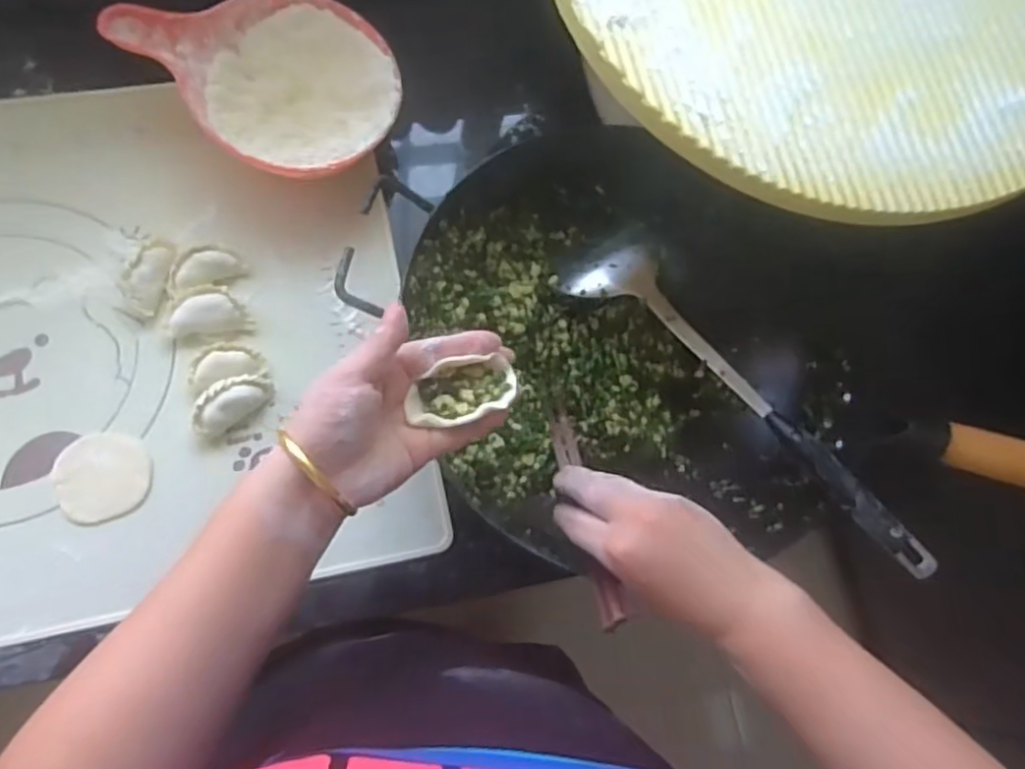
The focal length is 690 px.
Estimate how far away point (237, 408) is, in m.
0.517
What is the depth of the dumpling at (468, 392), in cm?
39.7
